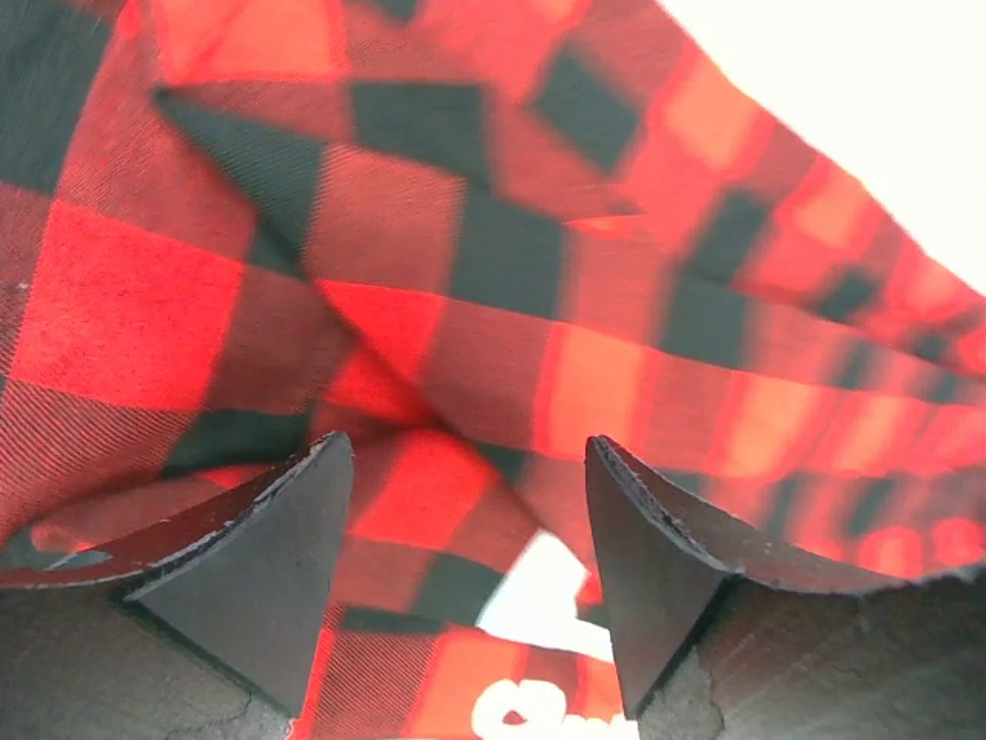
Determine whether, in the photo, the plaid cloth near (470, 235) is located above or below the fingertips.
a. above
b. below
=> a.
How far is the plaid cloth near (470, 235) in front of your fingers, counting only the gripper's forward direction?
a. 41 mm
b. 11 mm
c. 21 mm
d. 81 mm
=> a.
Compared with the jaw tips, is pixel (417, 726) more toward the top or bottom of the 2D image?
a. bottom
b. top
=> a.
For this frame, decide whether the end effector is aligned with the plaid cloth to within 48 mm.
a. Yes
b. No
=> a.
